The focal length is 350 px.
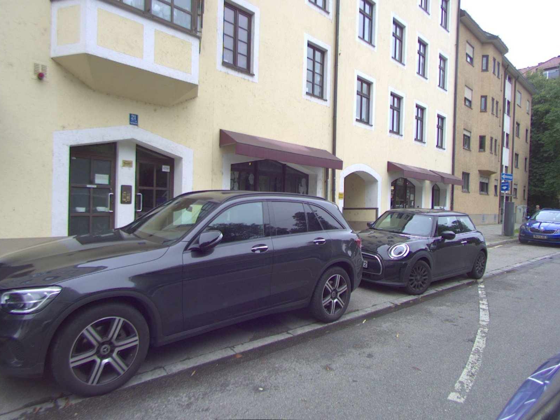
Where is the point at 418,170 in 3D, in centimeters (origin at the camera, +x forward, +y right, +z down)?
(1678, 648, -179)

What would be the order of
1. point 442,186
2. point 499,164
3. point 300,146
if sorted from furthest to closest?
point 499,164 > point 442,186 > point 300,146

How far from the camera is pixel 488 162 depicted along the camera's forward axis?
83.9ft

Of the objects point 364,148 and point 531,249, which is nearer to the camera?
point 531,249

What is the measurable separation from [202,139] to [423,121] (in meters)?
14.5

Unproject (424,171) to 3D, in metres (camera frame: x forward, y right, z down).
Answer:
(17.33, 7.01, -1.80)

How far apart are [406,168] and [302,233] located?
1323 cm

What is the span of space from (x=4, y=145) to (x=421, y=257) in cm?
793

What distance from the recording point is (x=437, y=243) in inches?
257

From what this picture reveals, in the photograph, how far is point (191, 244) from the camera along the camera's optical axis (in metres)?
3.28

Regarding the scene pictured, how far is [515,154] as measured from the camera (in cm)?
3216

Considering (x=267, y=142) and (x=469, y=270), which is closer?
(x=469, y=270)

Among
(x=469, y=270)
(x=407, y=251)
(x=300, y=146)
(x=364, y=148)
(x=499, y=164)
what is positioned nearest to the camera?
(x=407, y=251)

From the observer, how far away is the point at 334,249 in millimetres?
4631

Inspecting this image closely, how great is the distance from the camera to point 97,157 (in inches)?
305

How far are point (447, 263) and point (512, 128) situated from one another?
103ft

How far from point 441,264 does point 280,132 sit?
6.63m

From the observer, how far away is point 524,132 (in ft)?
112

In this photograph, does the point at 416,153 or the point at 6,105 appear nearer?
the point at 6,105

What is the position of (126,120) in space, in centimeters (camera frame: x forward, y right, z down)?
(782, -354, -199)

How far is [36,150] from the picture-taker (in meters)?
6.59

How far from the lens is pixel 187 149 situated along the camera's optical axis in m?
8.99

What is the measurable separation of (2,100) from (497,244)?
16.0 meters
